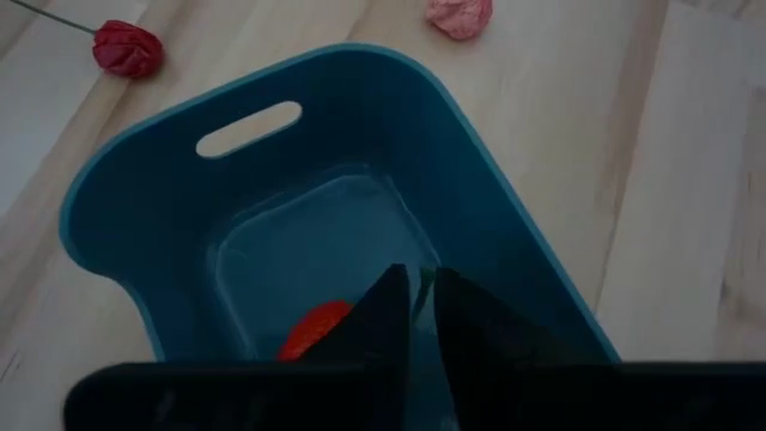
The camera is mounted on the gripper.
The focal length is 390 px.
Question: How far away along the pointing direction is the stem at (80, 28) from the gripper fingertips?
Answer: About 96 millimeters, forward only.

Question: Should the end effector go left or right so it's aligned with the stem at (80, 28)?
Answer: Should be left.

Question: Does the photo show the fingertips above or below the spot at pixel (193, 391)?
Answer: The fingertips appear above the spot at pixel (193, 391) in the photo.

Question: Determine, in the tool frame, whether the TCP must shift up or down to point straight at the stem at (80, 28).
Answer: It's up in the gripper's frame.

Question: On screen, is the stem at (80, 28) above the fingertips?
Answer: Yes.

